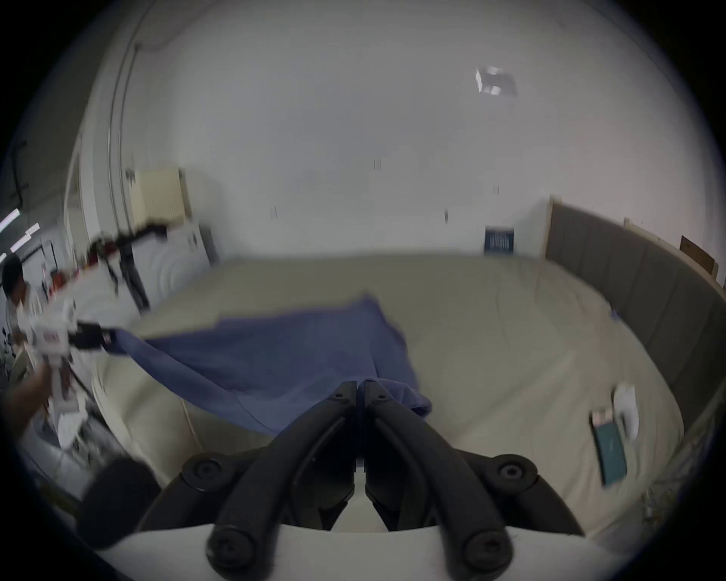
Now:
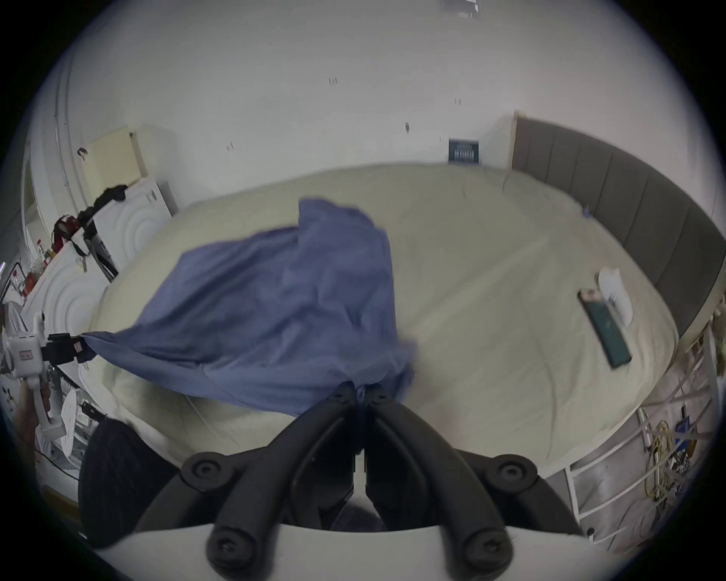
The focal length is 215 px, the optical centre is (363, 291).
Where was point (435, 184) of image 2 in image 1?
[470, 288]
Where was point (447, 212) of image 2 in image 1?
[479, 330]
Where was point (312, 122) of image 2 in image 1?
[355, 201]
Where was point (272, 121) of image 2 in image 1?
[316, 194]
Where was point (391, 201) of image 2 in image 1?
[426, 311]
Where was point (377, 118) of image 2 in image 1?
[417, 204]
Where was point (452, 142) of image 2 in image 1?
[488, 230]
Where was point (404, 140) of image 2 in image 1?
[441, 226]
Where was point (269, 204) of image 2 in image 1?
[306, 288]
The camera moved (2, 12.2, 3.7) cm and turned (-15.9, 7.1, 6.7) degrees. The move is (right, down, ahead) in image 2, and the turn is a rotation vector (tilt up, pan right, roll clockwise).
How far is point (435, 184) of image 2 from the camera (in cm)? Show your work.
Same point in image 1: (470, 288)
Lens distortion: too large to triangulate
Estimated depth ~ 64.7 cm
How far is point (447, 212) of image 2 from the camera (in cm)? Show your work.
Same point in image 1: (479, 330)
Lens distortion: too large to triangulate
Estimated depth ~ 48.9 cm
